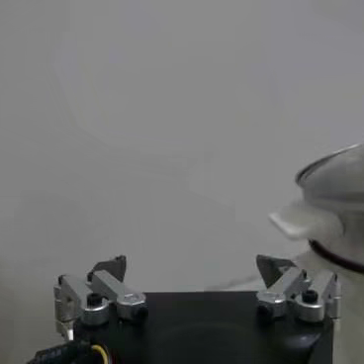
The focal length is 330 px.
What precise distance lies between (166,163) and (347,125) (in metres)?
0.343

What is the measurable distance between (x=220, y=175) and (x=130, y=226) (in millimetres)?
204

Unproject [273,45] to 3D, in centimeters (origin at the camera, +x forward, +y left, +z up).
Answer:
(59.1, -16.5, 24.7)

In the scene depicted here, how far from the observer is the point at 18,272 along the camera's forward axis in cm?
66.4

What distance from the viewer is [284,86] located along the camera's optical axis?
599 millimetres

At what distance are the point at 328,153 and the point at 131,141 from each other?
373mm

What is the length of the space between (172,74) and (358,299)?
47.1 centimetres

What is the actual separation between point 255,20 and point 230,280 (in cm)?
49.2

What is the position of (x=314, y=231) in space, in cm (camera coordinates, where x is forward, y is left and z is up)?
(28.5, -11.6, -4.4)

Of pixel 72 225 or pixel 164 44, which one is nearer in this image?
pixel 164 44

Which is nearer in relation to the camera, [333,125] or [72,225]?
[333,125]

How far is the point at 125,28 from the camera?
59.7 cm

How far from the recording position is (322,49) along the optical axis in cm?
58.9

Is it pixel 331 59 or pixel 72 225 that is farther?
pixel 72 225

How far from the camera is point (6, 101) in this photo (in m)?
0.623

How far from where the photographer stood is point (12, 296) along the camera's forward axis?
0.671 meters

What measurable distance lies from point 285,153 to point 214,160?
0.134 meters

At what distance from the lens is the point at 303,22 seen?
0.584 meters

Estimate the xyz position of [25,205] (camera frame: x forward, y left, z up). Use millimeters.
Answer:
(647, 317, -47)

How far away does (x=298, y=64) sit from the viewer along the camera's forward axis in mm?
594

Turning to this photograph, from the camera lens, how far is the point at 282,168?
61.8 cm
